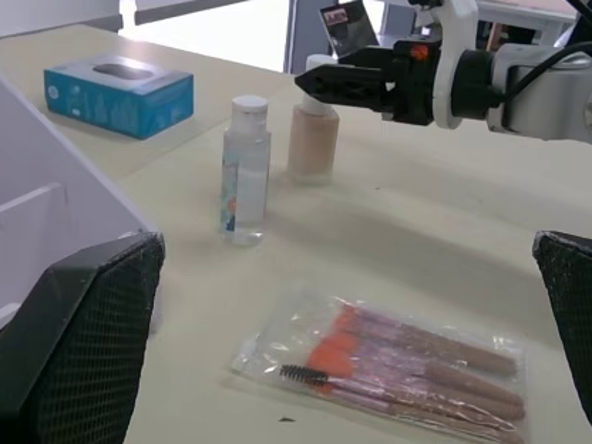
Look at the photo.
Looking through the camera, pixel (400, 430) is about 26.9 cm away.
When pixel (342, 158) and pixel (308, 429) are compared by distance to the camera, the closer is pixel (308, 429).
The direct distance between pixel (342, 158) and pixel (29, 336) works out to 47.2 cm.
